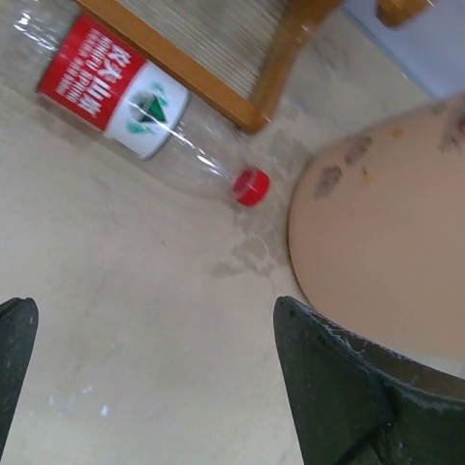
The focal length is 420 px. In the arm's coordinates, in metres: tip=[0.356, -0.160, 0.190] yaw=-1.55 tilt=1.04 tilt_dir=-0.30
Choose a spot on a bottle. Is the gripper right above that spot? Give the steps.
Bottle: pixel (70, 63)
Where the gripper would land: (46, 294)
Gap right in the image ≈ -0.005 m, after correcting for the viewing angle (in raw pixels, the point is right of the landing spot)
Gap up in the image ≈ 0.144 m
Image right, in the arm's axes = (cos(yaw), sin(yaw)) = (cos(-1.55), sin(-1.55)) = (0.021, -1.000)
Image up, in the arm's axes = (-sin(yaw), cos(yaw)) = (1.000, 0.021)
Move = gap right × image right + gap up × image up = -0.005 × (0.021, -1.000) + 0.144 × (1.000, 0.021) = (0.144, 0.008) m
Target = tip + move = (0.356, -0.160) + (0.144, 0.008) = (0.500, -0.152) m
Distance to move = √(0.144² + 0.008²) = 0.144 m
Lined up (within 0.02 m)? 0.144 ≥ 0.02, so no
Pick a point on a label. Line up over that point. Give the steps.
Label: pixel (101, 81)
Where the gripper would land: (46, 294)
Gap right in the image ≈ 0.015 m
Gap up in the image ≈ 0.137 m
Image right, in the arm's axes = (cos(yaw), sin(yaw)) = (cos(-1.55), sin(-1.55)) = (0.021, -1.000)
Image up, in the arm's axes = (-sin(yaw), cos(yaw)) = (1.000, 0.021)
Move = gap right × image right + gap up × image up = 0.015 × (0.021, -1.000) + 0.137 × (1.000, 0.021) = (0.137, -0.012) m
Target = tip + move = (0.356, -0.160) + (0.137, -0.012) = (0.493, -0.172) m
Distance to move = √(0.137² + (-0.012)²) = 0.138 m
Lined up to begin with (within 0.02 m)? 0.138 ≥ 0.02, so no
